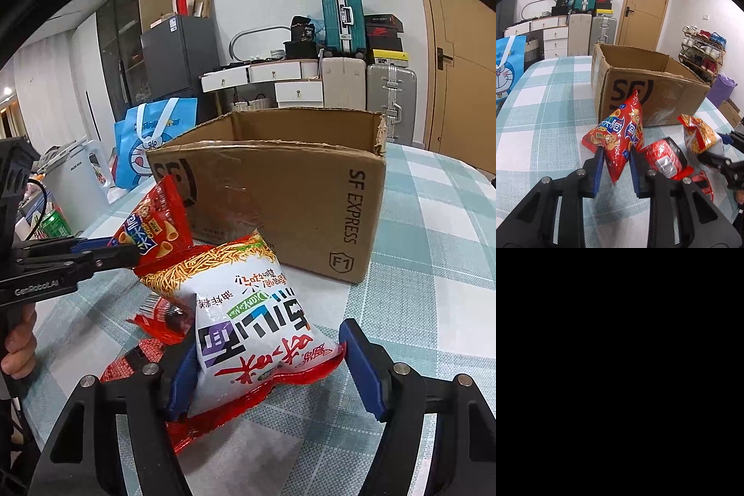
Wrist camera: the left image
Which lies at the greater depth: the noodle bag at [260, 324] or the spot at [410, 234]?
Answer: spot at [410, 234]
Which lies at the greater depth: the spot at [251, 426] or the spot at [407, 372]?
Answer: spot at [251, 426]
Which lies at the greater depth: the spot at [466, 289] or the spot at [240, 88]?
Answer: spot at [240, 88]
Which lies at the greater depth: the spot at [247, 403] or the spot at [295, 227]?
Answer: spot at [295, 227]
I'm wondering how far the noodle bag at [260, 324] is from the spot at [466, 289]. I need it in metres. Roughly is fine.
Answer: 0.20
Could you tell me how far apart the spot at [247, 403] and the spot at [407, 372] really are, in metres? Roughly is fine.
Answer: 0.07
